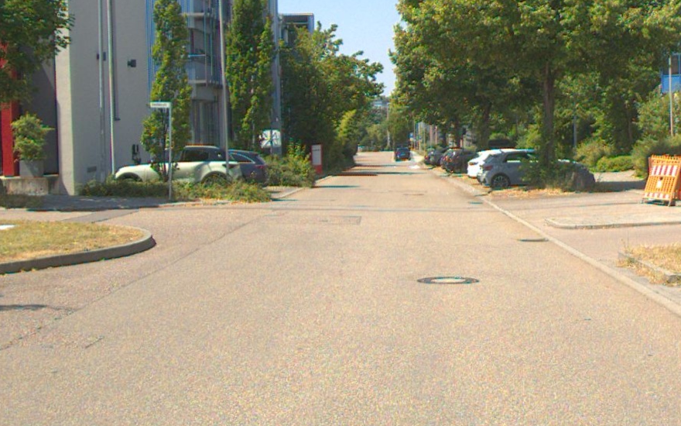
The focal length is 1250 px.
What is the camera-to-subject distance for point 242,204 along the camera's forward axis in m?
38.0

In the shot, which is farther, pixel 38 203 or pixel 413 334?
pixel 38 203

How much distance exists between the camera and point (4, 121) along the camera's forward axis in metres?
39.8

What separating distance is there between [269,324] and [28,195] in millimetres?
28316

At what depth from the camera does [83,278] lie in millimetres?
17044

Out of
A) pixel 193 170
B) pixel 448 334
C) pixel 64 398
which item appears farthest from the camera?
pixel 193 170

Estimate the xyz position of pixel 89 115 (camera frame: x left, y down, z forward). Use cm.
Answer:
(825, -307, 4224)

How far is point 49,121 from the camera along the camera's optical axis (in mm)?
40549

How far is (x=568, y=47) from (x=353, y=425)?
107 feet

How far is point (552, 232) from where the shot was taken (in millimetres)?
24306

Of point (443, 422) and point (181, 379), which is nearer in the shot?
point (443, 422)

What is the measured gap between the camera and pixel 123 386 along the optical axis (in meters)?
9.14

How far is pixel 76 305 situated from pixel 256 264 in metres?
4.84

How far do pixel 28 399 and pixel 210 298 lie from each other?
19.9 ft

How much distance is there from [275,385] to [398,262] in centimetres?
993

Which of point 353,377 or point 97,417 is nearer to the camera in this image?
point 97,417

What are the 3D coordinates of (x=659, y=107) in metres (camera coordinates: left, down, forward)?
(-12.93, -4.06, 49.67)

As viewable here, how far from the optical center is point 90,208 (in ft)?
120

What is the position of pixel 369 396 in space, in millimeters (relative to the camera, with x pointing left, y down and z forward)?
(-199, 1174, 8519)

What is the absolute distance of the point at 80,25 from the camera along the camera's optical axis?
41.4m

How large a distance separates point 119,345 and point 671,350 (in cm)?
475

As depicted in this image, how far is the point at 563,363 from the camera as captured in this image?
9.55 metres

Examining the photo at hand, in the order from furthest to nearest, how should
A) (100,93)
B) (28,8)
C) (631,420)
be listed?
1. (100,93)
2. (28,8)
3. (631,420)
